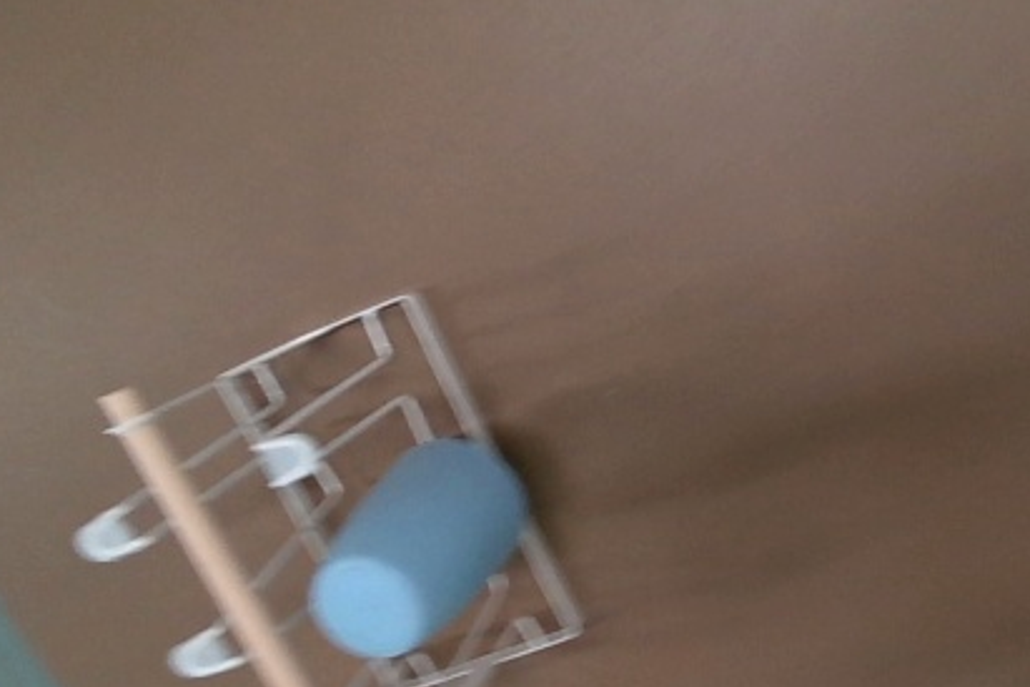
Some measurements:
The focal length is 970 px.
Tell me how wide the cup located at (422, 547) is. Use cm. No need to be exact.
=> approx. 7 cm
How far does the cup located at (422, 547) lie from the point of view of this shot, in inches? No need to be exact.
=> approx. 18 in
